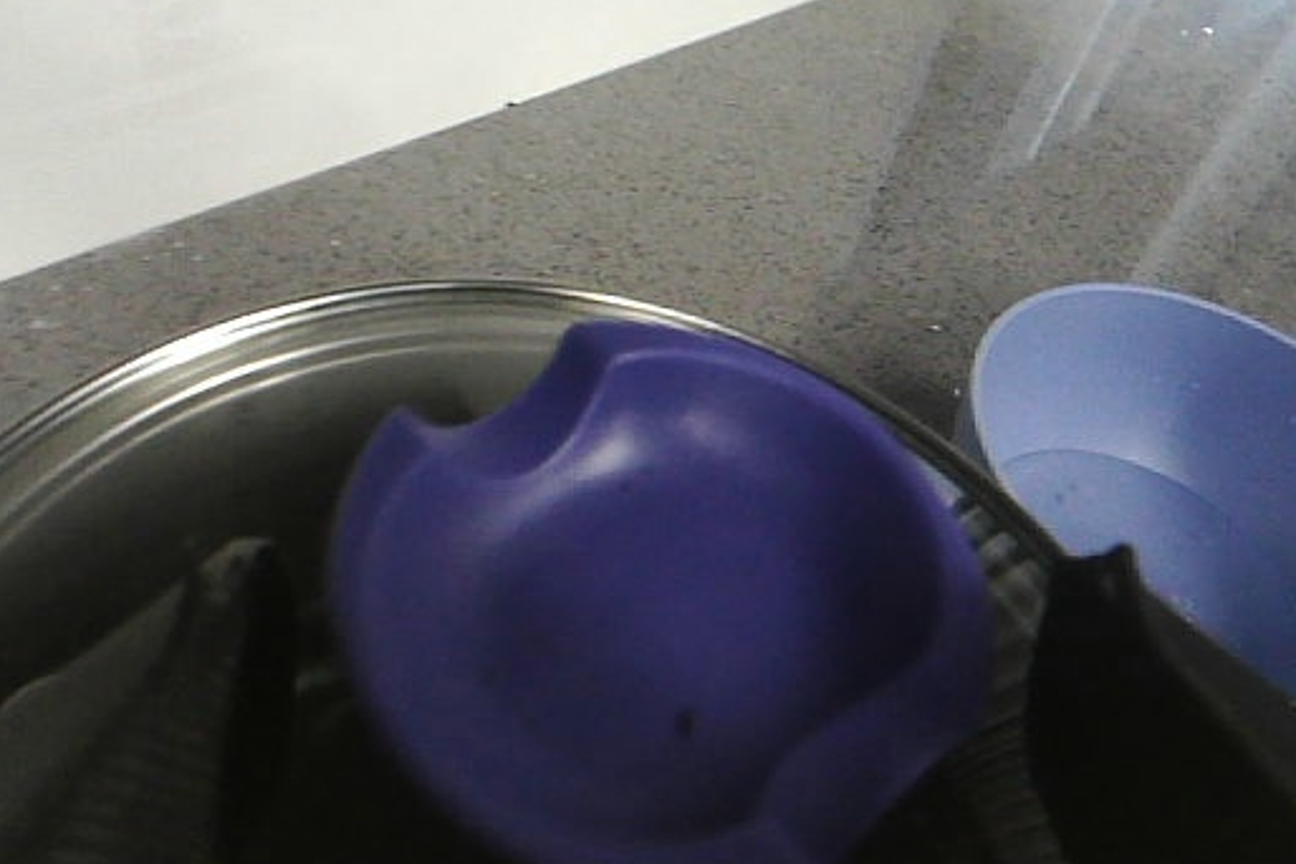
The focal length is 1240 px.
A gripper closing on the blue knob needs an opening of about 2.1 in.
